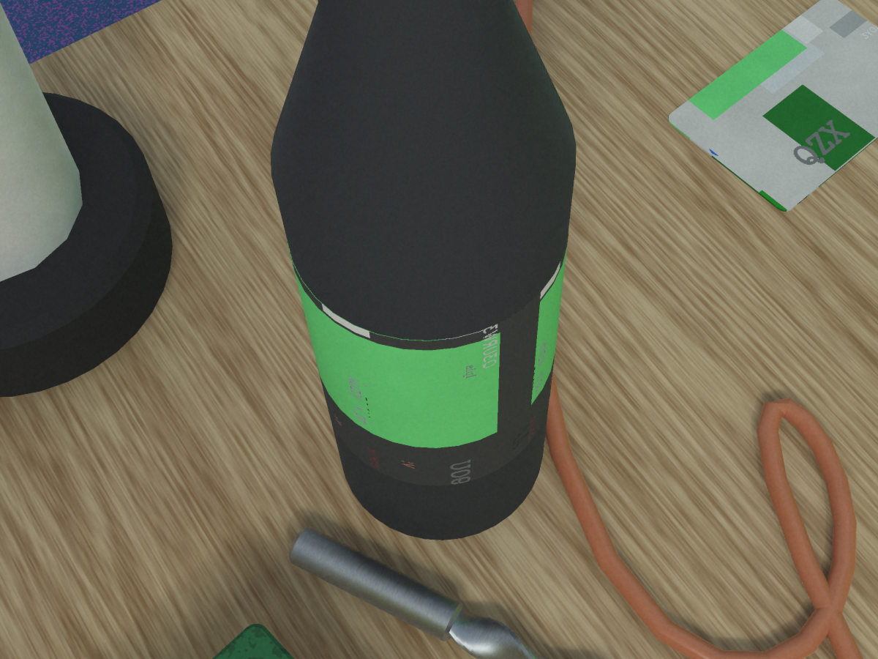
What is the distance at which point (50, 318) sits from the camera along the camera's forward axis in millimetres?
342

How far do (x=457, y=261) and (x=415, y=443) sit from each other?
76mm

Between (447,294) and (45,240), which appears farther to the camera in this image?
(45,240)

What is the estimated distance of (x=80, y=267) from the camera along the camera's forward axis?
34.9 cm

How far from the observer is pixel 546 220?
226mm

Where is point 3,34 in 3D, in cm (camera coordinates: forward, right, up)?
(30.1, -10.9, 7.4)

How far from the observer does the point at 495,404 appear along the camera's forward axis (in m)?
0.28

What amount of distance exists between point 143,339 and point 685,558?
6.96 inches

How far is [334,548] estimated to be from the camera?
0.33 metres

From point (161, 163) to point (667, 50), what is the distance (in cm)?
18.2

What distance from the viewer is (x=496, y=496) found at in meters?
0.32

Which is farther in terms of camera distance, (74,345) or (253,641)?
(74,345)

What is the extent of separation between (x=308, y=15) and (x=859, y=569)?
26.9 centimetres

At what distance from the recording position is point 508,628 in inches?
12.55

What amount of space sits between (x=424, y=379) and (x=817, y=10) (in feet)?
0.85

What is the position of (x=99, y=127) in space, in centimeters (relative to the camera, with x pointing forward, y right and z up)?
(37.5, -10.5, 6.3)

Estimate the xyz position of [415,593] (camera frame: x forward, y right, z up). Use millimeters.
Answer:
(322, -6, -70)

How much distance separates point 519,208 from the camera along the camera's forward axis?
0.22m

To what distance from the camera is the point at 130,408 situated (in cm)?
36.5

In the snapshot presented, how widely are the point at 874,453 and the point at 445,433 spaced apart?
14.4 cm

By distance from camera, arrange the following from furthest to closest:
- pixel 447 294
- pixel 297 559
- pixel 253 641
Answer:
pixel 297 559 → pixel 253 641 → pixel 447 294

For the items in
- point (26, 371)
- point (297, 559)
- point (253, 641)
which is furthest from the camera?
point (26, 371)
